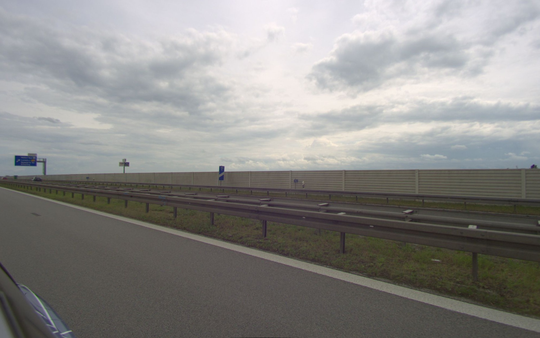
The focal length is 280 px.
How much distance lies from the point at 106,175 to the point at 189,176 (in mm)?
27942

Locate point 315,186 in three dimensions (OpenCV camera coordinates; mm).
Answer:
(4023, 1429, 22609)

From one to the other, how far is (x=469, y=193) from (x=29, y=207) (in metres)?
22.5

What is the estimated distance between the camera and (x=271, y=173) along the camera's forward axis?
1014 inches

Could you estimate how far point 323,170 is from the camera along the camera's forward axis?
22119 mm

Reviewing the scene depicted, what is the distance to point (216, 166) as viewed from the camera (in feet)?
97.0

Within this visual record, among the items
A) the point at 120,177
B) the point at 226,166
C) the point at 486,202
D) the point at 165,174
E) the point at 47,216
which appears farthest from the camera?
the point at 120,177

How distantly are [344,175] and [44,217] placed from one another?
694 inches

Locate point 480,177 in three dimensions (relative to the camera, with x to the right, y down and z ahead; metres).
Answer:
(11.89, 0.52, 15.55)

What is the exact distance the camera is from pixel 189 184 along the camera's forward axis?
3470 centimetres

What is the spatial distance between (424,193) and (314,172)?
8.08 meters

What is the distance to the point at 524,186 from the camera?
47.1 ft

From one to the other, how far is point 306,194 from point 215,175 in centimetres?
1237

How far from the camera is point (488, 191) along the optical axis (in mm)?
15277

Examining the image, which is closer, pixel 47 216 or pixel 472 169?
pixel 47 216

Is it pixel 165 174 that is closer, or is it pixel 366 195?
pixel 366 195

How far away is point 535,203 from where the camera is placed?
41.8ft

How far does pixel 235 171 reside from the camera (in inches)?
1148

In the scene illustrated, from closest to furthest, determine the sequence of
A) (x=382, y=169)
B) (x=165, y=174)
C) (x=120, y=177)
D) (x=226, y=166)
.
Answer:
(x=382, y=169)
(x=226, y=166)
(x=165, y=174)
(x=120, y=177)

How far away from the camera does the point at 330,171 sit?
2178 centimetres

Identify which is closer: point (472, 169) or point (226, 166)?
point (472, 169)

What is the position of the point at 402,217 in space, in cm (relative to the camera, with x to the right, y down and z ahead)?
(291, 102, 599)

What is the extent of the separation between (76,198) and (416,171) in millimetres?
20854
